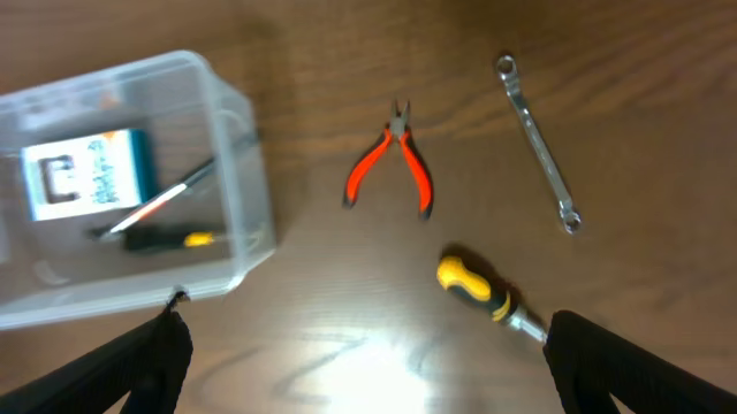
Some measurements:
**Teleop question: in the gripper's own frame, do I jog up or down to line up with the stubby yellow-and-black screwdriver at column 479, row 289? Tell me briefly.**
It's down.

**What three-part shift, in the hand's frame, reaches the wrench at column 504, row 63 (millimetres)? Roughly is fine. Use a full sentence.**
Reaching the wrench at column 504, row 63 means the fingers travel 124 mm right, 49 mm up and 286 mm forward.

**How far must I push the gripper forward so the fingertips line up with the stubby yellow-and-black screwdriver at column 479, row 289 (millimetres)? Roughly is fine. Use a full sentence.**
Projected onto the approach axis, the distance from the fingertips to the stubby yellow-and-black screwdriver at column 479, row 289 comes to 189 mm.

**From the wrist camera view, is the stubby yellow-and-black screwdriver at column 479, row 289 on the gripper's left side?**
No.

